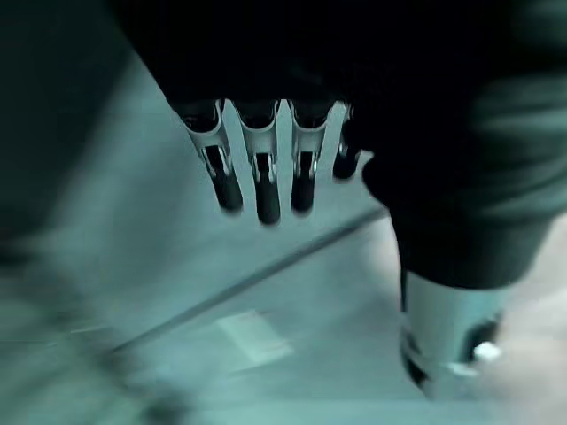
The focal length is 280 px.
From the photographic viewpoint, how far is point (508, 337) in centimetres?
23.0

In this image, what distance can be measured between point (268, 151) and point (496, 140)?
0.346 feet

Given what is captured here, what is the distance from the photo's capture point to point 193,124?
124 mm

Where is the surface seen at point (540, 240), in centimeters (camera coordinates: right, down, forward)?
(8.8, 0.4, 9.7)

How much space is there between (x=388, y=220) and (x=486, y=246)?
0.184 metres

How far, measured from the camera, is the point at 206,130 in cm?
12.9

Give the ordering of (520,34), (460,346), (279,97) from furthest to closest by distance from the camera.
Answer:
(460,346) → (279,97) → (520,34)

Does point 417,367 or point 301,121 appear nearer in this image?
point 301,121

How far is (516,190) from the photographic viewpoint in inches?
3.17

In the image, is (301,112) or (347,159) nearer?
(301,112)

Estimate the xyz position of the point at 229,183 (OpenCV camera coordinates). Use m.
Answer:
(-0.037, -0.027, 0.170)

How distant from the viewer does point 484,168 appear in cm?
7.7

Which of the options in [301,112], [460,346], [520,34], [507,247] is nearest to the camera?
[520,34]

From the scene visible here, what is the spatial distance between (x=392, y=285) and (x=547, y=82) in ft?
0.910

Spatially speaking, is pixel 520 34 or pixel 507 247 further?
pixel 507 247

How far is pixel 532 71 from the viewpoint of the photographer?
0.049 m

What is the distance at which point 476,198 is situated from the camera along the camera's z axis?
8.6 centimetres

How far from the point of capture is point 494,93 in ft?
0.178

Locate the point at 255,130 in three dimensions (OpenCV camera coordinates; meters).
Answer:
(-0.017, -0.047, 0.134)

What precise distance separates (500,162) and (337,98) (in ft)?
0.150

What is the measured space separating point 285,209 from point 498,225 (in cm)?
24.0

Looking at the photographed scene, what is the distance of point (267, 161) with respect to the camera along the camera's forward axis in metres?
0.156

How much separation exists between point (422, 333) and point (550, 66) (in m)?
0.142
